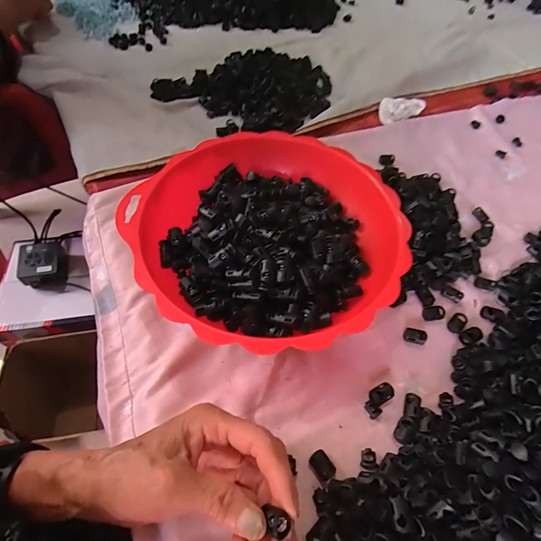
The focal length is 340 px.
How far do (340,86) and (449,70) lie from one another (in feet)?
0.692

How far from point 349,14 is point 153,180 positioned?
0.649 meters

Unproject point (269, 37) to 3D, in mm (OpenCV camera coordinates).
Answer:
(-2, -428, 632)

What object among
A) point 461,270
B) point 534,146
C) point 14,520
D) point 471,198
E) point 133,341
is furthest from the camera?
point 534,146

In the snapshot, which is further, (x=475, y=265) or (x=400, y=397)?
(x=475, y=265)

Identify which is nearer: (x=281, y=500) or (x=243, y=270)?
(x=281, y=500)

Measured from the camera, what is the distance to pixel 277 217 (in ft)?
1.079

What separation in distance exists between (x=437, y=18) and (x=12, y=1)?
2.613 ft

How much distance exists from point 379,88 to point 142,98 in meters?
0.366

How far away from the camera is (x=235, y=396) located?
0.944ft

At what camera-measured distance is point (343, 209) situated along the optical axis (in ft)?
1.249

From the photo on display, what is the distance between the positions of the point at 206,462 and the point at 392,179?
348mm

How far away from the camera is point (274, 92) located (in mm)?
503

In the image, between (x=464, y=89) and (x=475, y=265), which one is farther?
(x=464, y=89)

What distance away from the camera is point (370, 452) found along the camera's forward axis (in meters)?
0.267

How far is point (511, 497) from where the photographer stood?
0.731 ft

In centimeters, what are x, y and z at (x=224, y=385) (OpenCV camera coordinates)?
(-4.0, 10.0, 29.8)

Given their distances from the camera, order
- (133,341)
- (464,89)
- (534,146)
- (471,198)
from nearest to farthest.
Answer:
(133,341)
(471,198)
(534,146)
(464,89)

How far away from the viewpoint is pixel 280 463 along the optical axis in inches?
8.16

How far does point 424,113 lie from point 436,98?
0.168ft

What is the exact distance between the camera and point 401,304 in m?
0.352

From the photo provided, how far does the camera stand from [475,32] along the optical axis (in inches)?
28.37

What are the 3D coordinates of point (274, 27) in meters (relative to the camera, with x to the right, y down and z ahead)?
(0.007, -0.464, 0.657)
